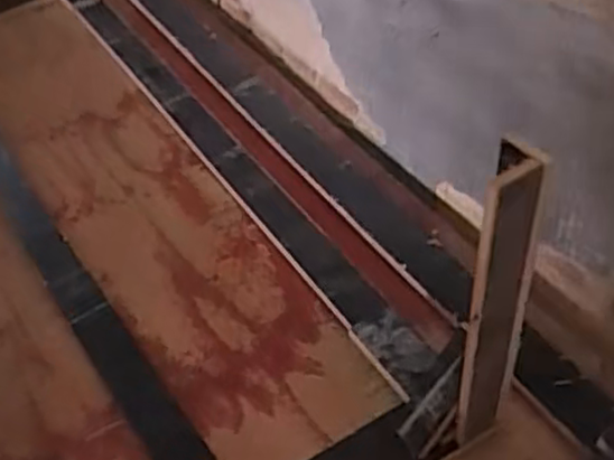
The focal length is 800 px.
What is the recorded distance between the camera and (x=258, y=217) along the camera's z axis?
45.04 inches

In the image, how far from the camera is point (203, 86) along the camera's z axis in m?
1.376

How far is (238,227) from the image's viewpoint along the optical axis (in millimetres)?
1148

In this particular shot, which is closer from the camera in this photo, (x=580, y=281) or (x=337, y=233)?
(x=580, y=281)

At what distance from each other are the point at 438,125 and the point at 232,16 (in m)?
0.578

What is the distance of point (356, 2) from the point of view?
3.851 feet

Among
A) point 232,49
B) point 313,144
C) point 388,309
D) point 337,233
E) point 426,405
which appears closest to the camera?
point 426,405

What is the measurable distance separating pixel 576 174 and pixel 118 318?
0.598m

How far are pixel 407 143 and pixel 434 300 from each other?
267 millimetres

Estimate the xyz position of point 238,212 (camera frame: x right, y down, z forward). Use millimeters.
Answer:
(-101, -26, 1163)

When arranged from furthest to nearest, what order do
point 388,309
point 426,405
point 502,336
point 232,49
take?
1. point 232,49
2. point 388,309
3. point 426,405
4. point 502,336

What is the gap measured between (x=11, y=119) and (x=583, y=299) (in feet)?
3.091

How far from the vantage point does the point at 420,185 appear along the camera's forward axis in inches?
47.71

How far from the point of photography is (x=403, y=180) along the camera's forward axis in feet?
3.988

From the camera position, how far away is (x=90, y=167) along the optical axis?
1239mm

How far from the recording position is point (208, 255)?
112.5cm

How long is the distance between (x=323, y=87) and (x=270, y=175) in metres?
0.229

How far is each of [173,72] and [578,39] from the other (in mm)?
776

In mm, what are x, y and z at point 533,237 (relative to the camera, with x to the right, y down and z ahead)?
(195, 7, 694)

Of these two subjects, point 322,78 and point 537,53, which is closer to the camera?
point 537,53

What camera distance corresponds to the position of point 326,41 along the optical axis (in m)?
1.304

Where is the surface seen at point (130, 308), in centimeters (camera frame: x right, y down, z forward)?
(-23.3, 10.4, 104.7)

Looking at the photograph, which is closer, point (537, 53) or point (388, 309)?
point (537, 53)
